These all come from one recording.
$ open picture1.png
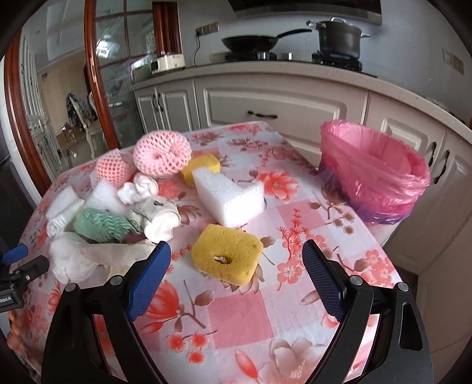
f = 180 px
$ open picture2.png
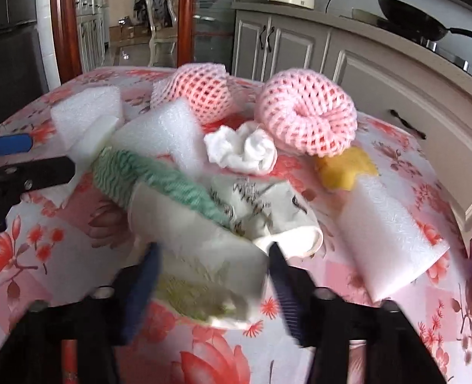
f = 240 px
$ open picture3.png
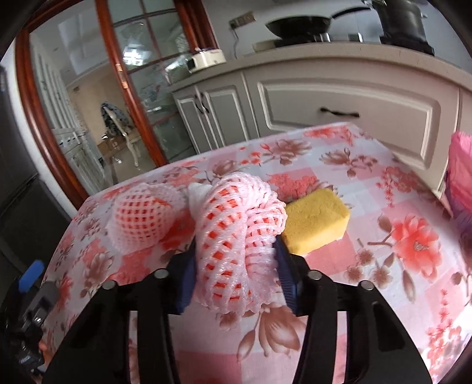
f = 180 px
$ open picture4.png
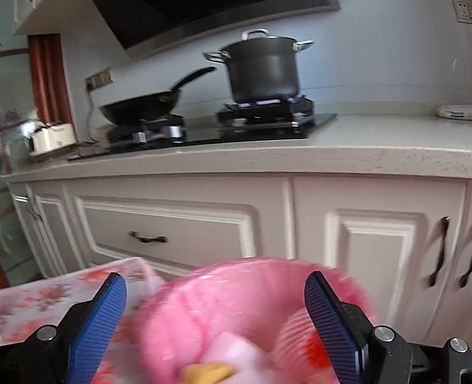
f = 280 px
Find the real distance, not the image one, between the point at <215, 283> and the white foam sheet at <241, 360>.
11.0 centimetres

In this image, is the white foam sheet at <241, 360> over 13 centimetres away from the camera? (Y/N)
Y

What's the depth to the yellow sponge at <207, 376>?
25.8 centimetres from the camera.

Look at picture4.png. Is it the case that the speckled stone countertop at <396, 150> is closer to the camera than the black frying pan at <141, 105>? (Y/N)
Y

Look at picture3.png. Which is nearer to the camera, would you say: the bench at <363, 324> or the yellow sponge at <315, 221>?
The bench sits closer.

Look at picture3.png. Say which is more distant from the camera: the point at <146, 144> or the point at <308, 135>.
I'd go with the point at <146, 144>.

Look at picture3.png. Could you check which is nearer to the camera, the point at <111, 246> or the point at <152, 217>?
Pretty sure it's the point at <152, 217>.

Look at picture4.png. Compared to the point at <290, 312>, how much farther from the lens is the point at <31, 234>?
By about 80.4 centimetres.

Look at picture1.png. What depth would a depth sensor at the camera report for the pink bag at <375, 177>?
20.7 centimetres.

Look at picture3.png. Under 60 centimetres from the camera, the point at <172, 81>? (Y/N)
N

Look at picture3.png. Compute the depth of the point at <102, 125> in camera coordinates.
That's 392.1 centimetres.

